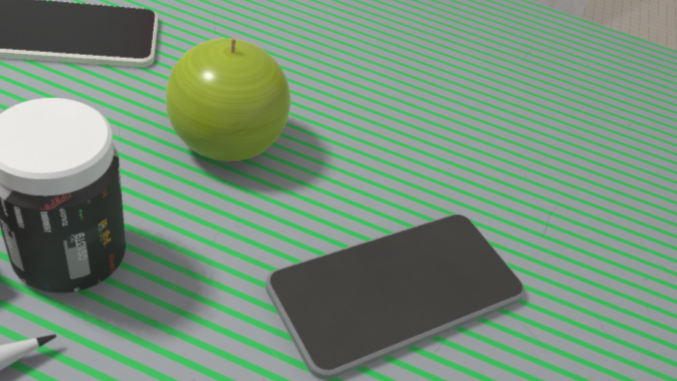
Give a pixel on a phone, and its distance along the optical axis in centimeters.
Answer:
(48, 31), 51.0 centimeters

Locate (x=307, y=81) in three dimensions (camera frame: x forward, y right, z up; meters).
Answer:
(0.540, -0.026, 0.090)

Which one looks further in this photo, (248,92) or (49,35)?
(49,35)

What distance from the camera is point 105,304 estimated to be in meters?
0.36

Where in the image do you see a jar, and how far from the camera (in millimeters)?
(56, 193), 303 millimeters

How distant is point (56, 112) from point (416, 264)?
0.747 ft

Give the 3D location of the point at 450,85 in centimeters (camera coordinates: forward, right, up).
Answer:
(57.4, 9.8, 9.2)

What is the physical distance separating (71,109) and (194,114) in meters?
0.09

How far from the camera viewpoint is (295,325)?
1.194ft

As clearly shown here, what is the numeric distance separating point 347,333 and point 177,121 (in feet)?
0.57

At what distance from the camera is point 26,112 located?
320mm

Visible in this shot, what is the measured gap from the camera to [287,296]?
0.38 m

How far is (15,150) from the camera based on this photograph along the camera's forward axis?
301 mm

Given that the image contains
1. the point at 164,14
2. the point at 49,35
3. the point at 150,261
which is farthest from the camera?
the point at 164,14

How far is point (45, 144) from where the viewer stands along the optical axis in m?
0.31

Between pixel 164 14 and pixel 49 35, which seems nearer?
pixel 49 35

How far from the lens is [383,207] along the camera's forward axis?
454 millimetres

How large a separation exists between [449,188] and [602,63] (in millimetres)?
272

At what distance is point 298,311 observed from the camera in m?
0.37
